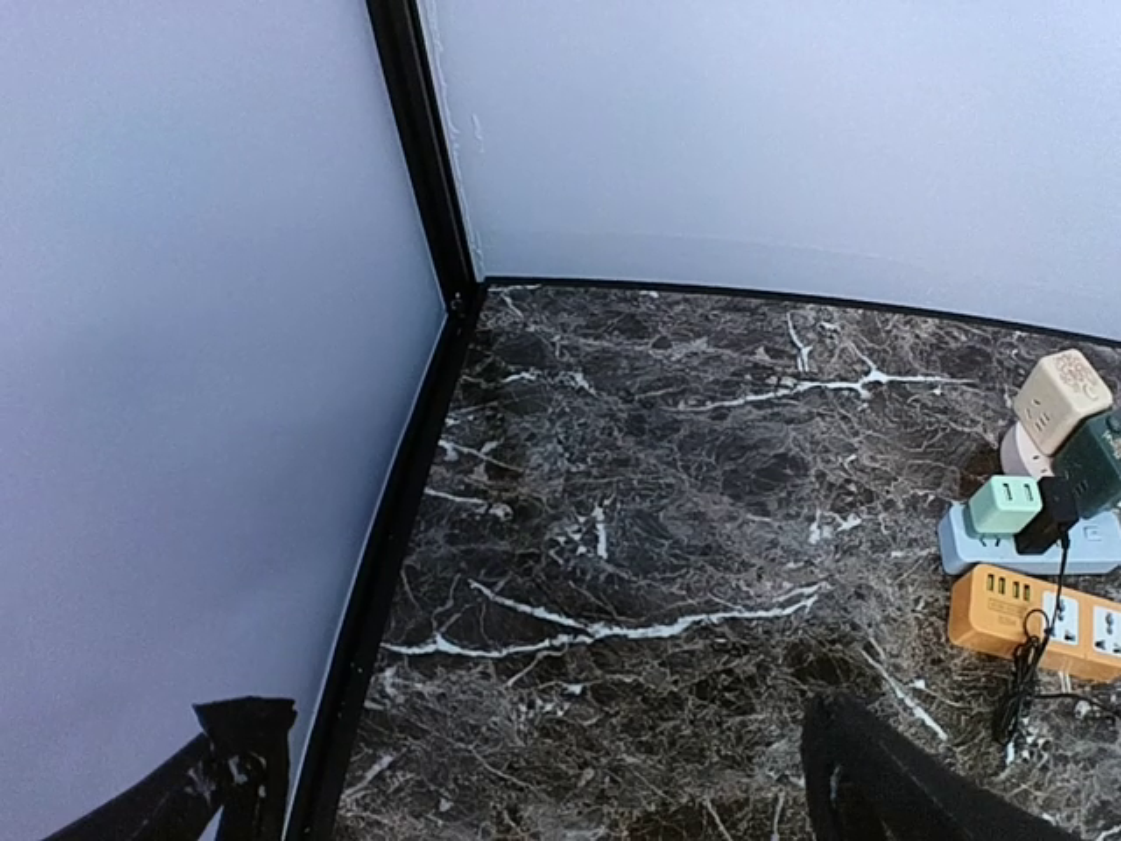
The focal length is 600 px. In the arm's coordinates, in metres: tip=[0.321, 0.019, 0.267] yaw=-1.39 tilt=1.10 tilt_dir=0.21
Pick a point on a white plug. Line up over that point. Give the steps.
White plug: pixel (1064, 389)
Where the gripper would land: (589, 805)
Gap right in the image: about 0.363 m
Gap up in the image: about 0.204 m
Image right, in the arm's axes = (cos(yaw), sin(yaw)) = (cos(-1.39), sin(-1.39)) = (0.180, -0.984)
Image up, in the arm's axes = (-sin(yaw), cos(yaw)) = (0.984, 0.180)
Move = gap right * image right + gap up * image up = 0.363 * (0.180, -0.984) + 0.204 * (0.984, 0.180) = (0.266, -0.320) m
Target = tip + move = (0.321, 0.019) + (0.266, -0.320) = (0.587, -0.301) m
Length of the move = sqrt(0.266^2 + (-0.320)^2) = 0.416 m
Lined up before the move (within 0.02 m)? 0.416 >= 0.02, so no
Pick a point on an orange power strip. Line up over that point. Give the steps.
Orange power strip: pixel (990, 600)
Where the gripper would land: (589, 805)
Gap right in the image: about 0.263 m
Gap up in the image: about 0.083 m
Image right, in the arm's axes = (cos(yaw), sin(yaw)) = (cos(-1.39), sin(-1.39)) = (0.180, -0.984)
Image up, in the arm's axes = (-sin(yaw), cos(yaw)) = (0.984, 0.180)
Move = gap right * image right + gap up * image up = 0.263 * (0.180, -0.984) + 0.083 * (0.984, 0.180) = (0.129, -0.244) m
Target = tip + move = (0.321, 0.019) + (0.129, -0.244) = (0.450, -0.225) m
Length of the move = sqrt(0.129^2 + (-0.244)^2) = 0.276 m
Lined up before the move (within 0.02 m)? 0.276 >= 0.02, so no
